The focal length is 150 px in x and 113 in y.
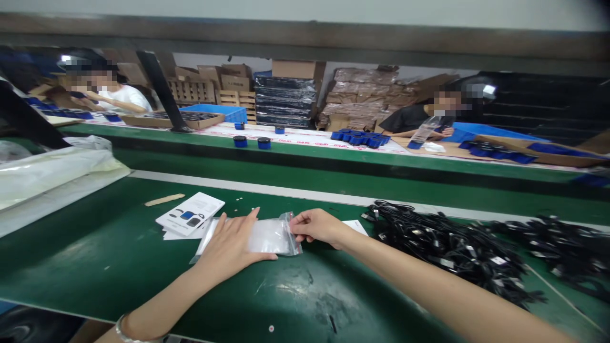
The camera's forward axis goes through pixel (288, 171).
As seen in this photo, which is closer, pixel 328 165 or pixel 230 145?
pixel 328 165

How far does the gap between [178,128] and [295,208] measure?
2.770 ft

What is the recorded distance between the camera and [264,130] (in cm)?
92.4

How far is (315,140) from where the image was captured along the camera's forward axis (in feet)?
2.656

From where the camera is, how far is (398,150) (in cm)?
76.3

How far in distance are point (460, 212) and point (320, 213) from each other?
0.446m

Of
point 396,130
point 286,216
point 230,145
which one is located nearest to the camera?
point 286,216

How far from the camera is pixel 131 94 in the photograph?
1.055 m

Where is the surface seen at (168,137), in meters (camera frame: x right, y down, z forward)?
(-0.618, -0.233, 0.769)

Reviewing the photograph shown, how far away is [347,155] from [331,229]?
0.553 m

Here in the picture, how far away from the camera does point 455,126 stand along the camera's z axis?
1.152 metres

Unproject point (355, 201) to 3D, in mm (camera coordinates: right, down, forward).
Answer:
(180, 107, 400)

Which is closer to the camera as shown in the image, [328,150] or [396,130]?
[328,150]

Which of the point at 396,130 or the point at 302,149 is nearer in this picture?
the point at 302,149

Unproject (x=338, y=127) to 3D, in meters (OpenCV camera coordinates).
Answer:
(0.982, -1.137, 2.885)

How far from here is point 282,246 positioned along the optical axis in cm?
26.4

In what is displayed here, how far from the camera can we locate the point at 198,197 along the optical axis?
0.342 m

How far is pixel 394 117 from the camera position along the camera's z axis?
1.074 meters

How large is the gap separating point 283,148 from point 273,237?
0.550 metres

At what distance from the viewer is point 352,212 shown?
37.0cm

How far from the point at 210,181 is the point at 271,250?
1.012ft

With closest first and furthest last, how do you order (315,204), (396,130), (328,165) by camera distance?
(315,204)
(328,165)
(396,130)

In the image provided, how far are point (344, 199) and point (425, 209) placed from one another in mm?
220
